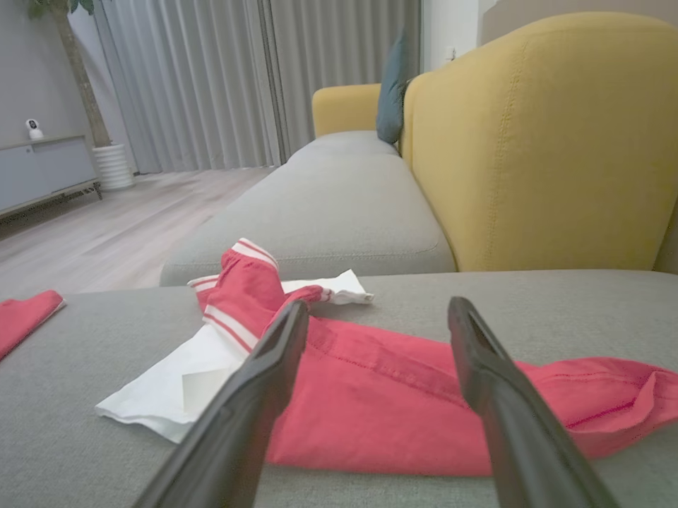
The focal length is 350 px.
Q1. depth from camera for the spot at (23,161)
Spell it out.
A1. eight feet

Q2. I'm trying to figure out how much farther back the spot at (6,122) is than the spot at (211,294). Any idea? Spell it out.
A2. seven feet

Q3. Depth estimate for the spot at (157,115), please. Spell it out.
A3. twelve feet

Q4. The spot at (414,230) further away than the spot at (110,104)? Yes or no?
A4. no

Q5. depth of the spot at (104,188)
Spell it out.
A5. ten feet

